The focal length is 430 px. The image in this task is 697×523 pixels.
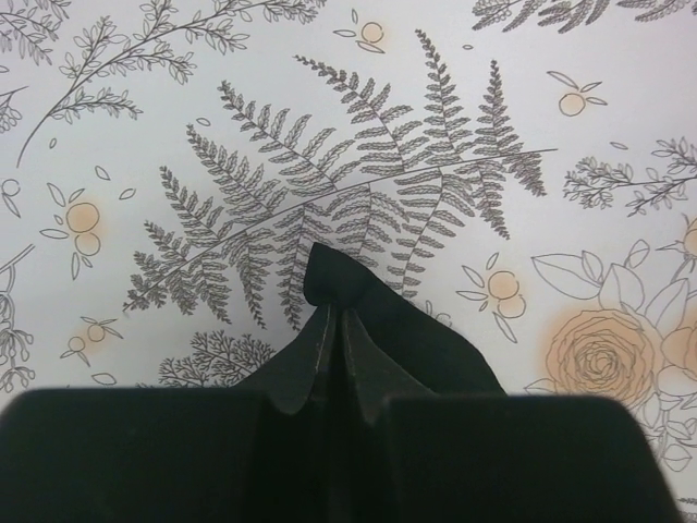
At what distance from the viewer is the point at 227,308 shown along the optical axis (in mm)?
156

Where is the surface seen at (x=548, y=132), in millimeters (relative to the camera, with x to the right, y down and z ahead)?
(72, -46, 146)

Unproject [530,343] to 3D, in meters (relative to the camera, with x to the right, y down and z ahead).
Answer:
(0.067, 0.028, 0.150)

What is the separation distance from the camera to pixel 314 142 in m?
0.151

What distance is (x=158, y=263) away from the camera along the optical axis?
0.157 m

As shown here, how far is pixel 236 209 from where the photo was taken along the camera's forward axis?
154 mm

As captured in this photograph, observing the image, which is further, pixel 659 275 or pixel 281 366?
pixel 659 275

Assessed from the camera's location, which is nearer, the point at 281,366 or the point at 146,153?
the point at 281,366

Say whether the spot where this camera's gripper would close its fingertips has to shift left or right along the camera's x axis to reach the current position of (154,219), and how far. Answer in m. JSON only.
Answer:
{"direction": "left", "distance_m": 0.067}

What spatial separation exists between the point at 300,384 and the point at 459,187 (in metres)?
0.097

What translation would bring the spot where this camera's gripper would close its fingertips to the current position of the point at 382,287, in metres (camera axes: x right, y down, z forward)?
(0.016, -0.010, 0.001)

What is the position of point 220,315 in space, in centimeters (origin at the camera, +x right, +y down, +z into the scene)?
(-4.4, 1.8, 15.6)

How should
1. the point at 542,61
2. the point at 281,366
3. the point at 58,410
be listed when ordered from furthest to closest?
the point at 542,61 > the point at 281,366 > the point at 58,410

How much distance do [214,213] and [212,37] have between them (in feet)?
0.206

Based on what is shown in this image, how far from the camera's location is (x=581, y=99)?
0.476ft

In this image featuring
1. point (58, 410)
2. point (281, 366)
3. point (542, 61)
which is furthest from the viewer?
point (542, 61)

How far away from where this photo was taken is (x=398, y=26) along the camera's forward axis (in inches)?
5.82

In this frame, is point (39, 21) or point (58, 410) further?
point (39, 21)

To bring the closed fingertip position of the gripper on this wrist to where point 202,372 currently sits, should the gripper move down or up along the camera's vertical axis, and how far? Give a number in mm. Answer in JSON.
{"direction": "down", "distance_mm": 21}

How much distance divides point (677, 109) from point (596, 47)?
35 millimetres

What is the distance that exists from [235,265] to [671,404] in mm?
161

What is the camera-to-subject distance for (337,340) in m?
0.113

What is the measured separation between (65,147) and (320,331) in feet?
0.400

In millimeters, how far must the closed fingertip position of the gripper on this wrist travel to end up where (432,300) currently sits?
35

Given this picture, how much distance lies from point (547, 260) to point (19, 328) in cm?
19.7

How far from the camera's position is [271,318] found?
155 mm

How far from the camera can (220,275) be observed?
0.155 meters
